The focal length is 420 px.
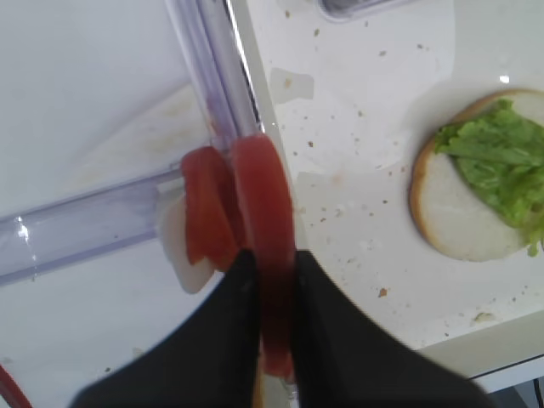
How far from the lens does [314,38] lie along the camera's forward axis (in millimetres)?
190

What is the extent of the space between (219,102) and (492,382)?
0.274 metres

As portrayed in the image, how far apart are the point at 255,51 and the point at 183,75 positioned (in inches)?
1.36

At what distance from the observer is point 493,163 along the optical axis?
204mm

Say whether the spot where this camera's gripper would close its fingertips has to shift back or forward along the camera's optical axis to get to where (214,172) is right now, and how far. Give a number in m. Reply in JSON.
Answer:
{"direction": "forward", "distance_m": 0.040}

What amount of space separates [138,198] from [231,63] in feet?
0.268

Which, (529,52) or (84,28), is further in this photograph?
(529,52)

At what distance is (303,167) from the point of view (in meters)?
0.215

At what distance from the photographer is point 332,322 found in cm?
7.8

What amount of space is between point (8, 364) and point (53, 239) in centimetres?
8.9

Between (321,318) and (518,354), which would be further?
(518,354)

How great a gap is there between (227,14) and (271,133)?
5.7 cm

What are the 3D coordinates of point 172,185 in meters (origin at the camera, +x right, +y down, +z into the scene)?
(-0.049, 0.001, 0.202)

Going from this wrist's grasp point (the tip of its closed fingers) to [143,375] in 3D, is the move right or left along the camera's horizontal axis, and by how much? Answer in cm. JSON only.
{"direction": "left", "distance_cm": 2.0}

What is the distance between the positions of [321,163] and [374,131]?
31mm

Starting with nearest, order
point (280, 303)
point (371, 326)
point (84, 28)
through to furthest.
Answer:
point (371, 326)
point (280, 303)
point (84, 28)

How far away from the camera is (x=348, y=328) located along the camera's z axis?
0.076 meters

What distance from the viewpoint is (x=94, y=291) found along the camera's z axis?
22.8 cm

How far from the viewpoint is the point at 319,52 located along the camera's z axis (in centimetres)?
19.3

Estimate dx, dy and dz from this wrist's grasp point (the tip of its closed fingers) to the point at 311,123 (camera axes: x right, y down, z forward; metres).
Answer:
(0.018, -0.058, 0.085)

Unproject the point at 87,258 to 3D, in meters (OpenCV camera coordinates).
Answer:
(-0.097, 0.039, 0.220)

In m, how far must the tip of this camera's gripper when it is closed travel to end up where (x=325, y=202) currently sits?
0.109

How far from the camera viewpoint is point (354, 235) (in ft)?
0.773

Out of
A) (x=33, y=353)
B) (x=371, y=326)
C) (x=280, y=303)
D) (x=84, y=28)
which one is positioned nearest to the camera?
(x=371, y=326)

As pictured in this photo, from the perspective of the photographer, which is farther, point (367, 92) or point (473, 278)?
point (473, 278)

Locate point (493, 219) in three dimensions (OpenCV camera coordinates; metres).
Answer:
(0.119, 0.019, 0.226)

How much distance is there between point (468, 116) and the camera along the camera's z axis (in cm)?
20.5
